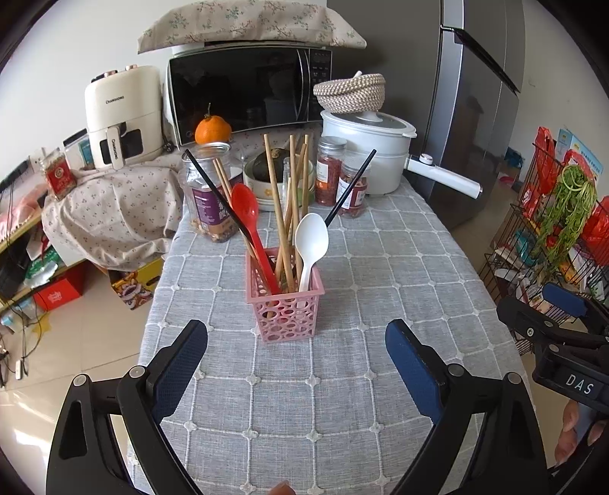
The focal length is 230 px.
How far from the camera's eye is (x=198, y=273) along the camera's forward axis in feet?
1.219

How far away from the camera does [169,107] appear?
43.6cm

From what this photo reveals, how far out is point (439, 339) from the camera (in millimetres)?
285

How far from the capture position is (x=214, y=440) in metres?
0.192

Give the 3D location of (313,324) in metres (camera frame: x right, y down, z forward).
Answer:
(0.020, 0.082, 0.276)

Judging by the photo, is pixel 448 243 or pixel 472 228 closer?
pixel 448 243

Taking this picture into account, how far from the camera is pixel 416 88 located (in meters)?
0.492

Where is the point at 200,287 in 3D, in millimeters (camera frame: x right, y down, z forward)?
(-157, 49, 353)

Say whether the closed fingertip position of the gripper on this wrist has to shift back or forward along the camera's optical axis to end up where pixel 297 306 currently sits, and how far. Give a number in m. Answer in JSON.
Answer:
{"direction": "forward", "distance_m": 0.113}

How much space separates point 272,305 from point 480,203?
1.427 m

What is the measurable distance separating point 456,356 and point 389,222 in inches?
12.26

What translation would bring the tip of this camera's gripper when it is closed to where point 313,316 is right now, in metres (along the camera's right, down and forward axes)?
(0.018, 0.034, 0.133)

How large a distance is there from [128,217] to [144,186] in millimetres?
105

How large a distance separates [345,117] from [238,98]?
283mm

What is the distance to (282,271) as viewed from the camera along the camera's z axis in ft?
0.874

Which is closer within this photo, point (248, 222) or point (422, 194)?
point (248, 222)

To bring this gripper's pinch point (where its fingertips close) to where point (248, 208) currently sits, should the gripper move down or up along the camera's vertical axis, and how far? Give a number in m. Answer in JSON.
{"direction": "up", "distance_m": 0.087}

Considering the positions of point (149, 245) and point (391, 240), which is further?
point (149, 245)

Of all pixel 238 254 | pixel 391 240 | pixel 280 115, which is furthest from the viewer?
pixel 280 115

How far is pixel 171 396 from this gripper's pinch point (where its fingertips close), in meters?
0.081

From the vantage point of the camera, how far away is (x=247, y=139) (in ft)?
2.044

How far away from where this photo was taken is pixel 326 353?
28.3cm

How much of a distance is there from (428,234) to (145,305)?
86.9cm

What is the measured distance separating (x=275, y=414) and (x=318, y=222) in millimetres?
220

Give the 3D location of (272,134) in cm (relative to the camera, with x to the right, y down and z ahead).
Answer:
(-7.8, -38.1, 65.0)

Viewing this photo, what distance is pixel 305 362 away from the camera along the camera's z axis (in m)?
0.274

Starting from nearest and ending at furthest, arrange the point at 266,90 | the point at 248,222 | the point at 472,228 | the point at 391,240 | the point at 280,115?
the point at 248,222 → the point at 391,240 → the point at 266,90 → the point at 280,115 → the point at 472,228
